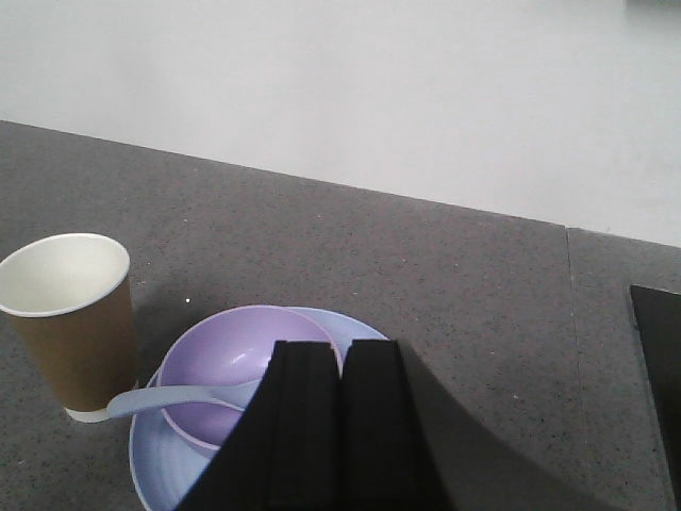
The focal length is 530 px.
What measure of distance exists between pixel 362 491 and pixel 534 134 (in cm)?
61.1

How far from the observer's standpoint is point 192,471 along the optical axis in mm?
373

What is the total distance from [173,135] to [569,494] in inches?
30.71

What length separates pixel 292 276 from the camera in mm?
566

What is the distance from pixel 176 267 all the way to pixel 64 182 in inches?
10.10

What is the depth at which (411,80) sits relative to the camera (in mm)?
627

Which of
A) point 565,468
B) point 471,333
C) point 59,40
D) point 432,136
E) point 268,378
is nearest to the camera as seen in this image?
point 268,378

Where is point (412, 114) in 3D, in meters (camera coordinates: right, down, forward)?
(0.089, -0.152, 0.649)

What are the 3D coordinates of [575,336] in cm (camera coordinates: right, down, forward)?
(22.6, 9.6, 51.1)

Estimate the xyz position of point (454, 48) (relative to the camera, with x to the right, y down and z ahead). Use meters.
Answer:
(0.129, -0.212, 0.593)

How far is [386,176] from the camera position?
27.81 inches

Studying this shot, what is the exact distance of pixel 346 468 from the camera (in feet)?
0.249

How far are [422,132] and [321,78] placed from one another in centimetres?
14.3

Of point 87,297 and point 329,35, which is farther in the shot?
point 329,35

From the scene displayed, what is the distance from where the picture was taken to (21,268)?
1.263 feet

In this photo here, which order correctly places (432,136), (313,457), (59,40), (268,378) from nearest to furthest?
(313,457)
(268,378)
(432,136)
(59,40)

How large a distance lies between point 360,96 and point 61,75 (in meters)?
0.452

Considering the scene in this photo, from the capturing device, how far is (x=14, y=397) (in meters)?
0.427

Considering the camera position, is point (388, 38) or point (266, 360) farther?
point (388, 38)

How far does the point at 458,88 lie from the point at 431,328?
0.286 m

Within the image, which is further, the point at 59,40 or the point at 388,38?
the point at 59,40

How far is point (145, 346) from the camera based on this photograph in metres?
0.479

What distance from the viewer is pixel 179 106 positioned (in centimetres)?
74.4
